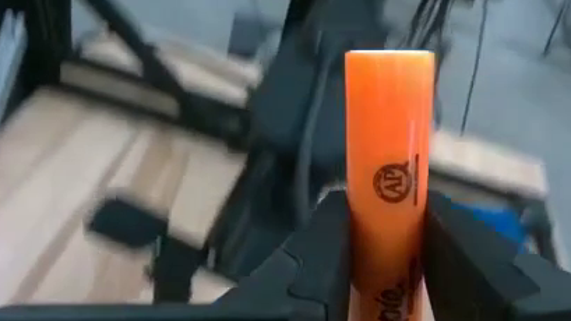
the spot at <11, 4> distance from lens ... 21 in
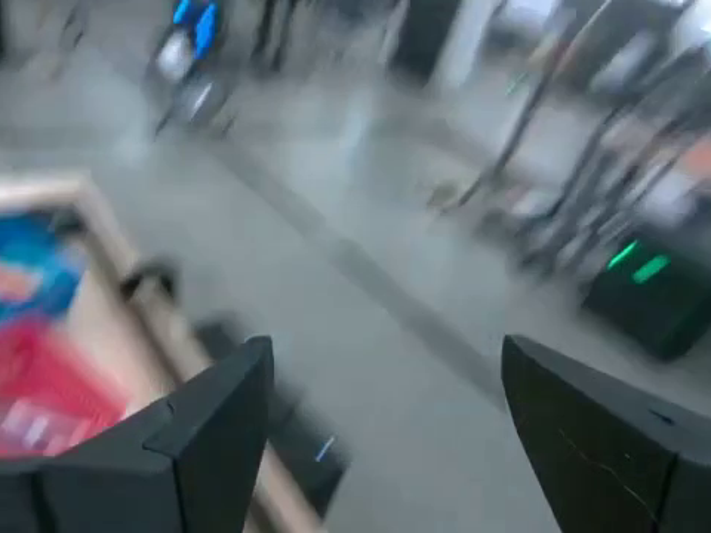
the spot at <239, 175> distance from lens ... 114 in
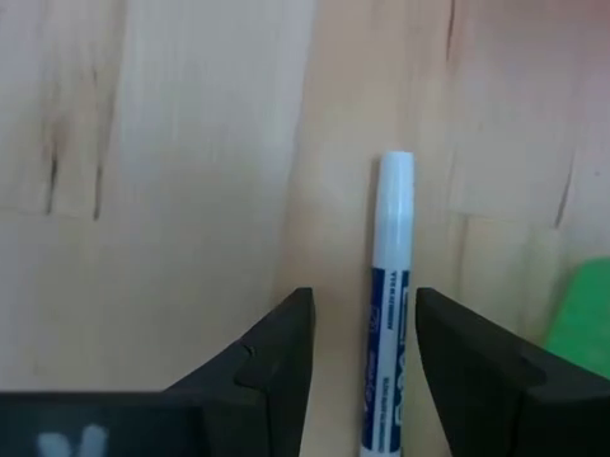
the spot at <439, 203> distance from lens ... 5 in
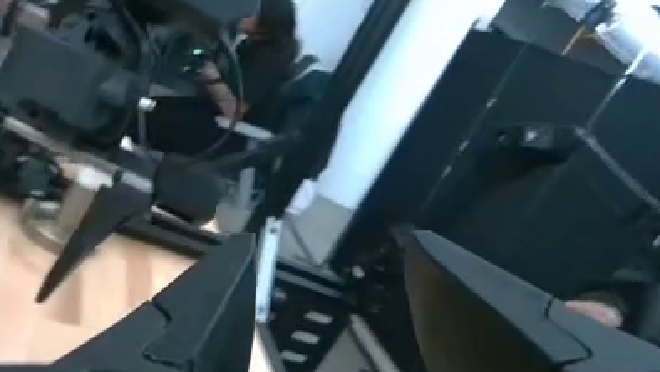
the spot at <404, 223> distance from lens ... 120 in
